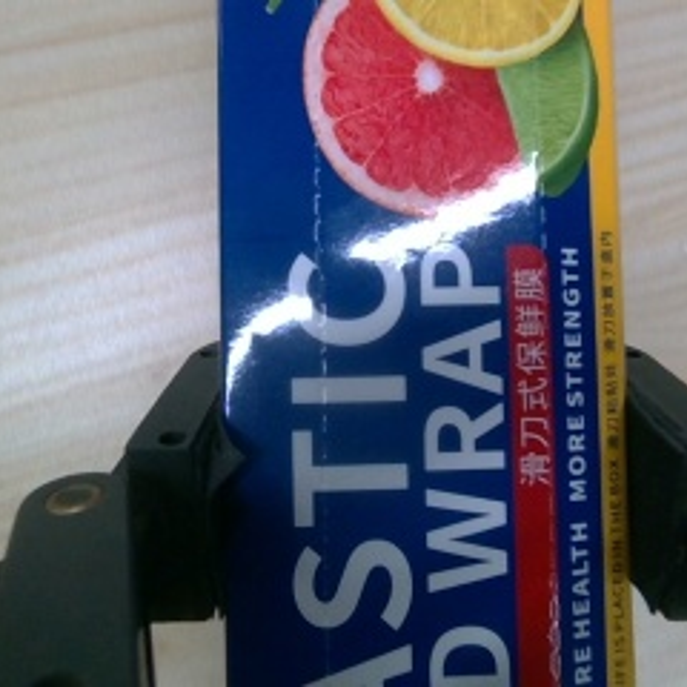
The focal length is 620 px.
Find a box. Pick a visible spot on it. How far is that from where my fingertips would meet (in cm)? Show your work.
Where the fingertips would meet: pixel (408, 385), depth ~ 11.4 cm
Box: pixel (427, 562), depth ~ 8.0 cm
Ahead = object depth - fingertip depth = 8.0 - 11.4 = -3.4 cm
Right of the fingertips ~ 0.0 cm
Down from the fingertips ~ 2.1 cm
Distance = sqrt(ahead**2 + right**2 + down**2) = sqrt((-3.4)**2 + 0.0**2 + 2.1**2) = 4.0 cm
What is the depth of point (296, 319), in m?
0.08
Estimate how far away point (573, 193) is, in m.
0.08
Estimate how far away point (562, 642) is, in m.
0.08
